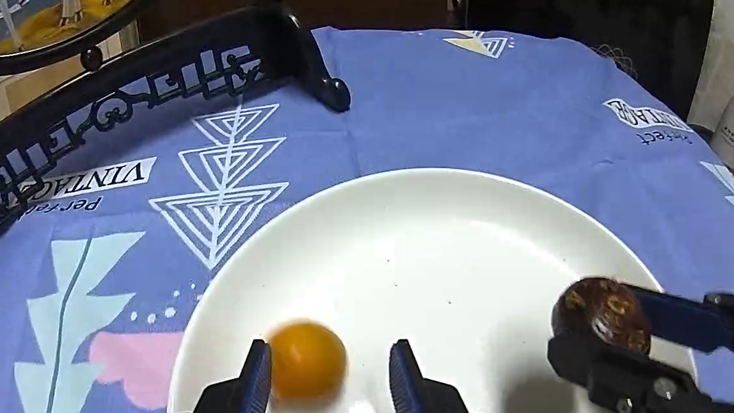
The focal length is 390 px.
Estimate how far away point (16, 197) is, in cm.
26.8
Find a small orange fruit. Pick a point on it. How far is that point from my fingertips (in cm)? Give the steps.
Where the fingertips would meet: pixel (327, 357), depth: about 13.1 cm
Small orange fruit: pixel (310, 358), depth: about 15.3 cm
Ahead = object depth - fingertip depth = 15.3 - 13.1 = 2.2 cm
Right of the fingertips: about -0.7 cm
Down from the fingertips: about 0.6 cm
Straight-line distance = sqrt(ahead^2 + right^2 + down^2) = sqrt(2.2^2 + (-0.7)^2 + 0.6^2) = 2.4 cm
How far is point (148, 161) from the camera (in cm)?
31.0
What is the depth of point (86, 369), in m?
0.190
